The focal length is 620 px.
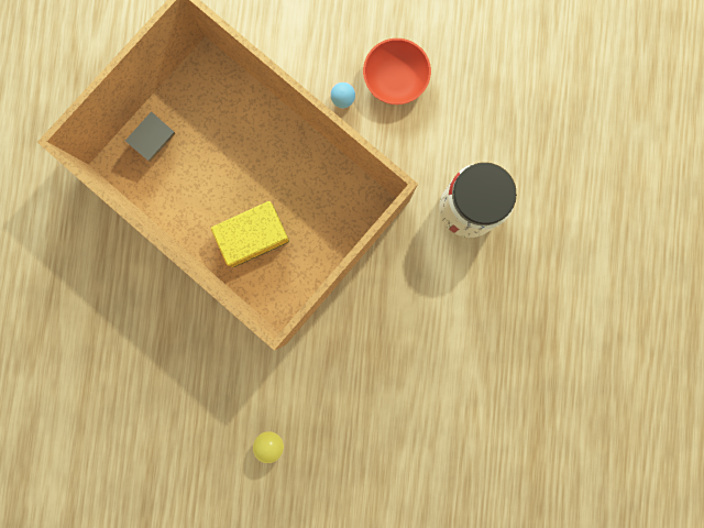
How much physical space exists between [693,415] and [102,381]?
79.8cm

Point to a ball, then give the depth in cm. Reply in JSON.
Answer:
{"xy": [267, 447], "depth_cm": 79.3}

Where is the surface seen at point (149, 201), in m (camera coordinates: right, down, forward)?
(-0.281, -0.086, 0.856)

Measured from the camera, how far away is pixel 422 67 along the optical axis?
0.85 metres

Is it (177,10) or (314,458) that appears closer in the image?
(177,10)

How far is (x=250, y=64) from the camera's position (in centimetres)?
81.4

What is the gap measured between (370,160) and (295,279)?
195mm

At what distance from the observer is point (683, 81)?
2.844 ft

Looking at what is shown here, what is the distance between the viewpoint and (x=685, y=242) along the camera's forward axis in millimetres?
849

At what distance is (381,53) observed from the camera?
858 millimetres

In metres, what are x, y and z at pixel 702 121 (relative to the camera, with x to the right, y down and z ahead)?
(0.488, -0.199, 0.862)

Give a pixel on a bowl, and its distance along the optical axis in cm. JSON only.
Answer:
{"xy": [396, 70], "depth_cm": 86.7}

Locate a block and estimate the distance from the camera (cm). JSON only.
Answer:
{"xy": [150, 136], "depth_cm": 82.2}

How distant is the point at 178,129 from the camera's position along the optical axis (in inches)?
34.00

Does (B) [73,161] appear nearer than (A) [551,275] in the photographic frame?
Yes

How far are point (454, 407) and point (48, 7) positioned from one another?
80.0 centimetres

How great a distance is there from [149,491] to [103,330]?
0.735ft

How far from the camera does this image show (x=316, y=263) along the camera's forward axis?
2.780 feet

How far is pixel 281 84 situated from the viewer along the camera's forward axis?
0.78 meters
